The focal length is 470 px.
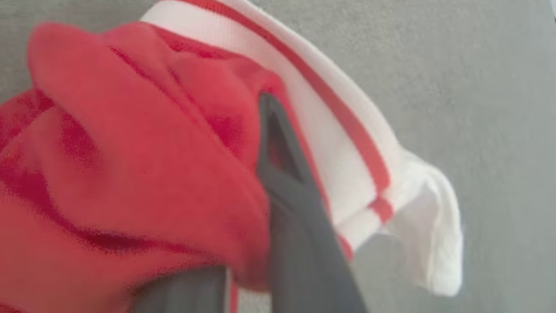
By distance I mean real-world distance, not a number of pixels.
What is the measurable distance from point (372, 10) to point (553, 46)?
0.981 ft

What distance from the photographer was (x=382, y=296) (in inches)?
12.37

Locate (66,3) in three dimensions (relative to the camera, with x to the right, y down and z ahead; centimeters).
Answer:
(-9.2, -6.6, 19.4)

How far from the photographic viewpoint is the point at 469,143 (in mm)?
376

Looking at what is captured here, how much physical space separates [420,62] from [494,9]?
0.136 m

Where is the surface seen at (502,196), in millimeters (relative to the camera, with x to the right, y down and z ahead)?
(193, 33, 415)

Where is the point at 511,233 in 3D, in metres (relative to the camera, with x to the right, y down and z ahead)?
(0.204, 0.066, 0.427)

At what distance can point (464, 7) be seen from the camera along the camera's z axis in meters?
0.381

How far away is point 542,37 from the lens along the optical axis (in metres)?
0.478

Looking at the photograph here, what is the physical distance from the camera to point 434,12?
1.159 ft

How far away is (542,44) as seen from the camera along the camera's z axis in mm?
477

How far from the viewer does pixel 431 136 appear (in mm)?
344

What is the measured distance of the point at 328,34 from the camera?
283mm

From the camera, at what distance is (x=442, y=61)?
356mm

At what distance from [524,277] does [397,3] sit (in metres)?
0.290
